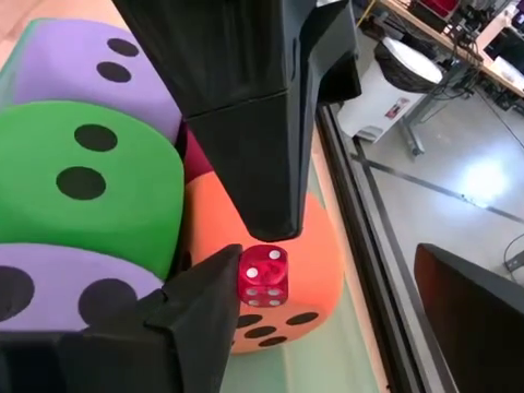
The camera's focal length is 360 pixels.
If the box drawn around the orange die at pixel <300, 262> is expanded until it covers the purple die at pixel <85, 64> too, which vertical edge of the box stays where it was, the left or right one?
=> right
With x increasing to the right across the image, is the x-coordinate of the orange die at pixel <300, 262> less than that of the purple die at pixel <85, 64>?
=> no
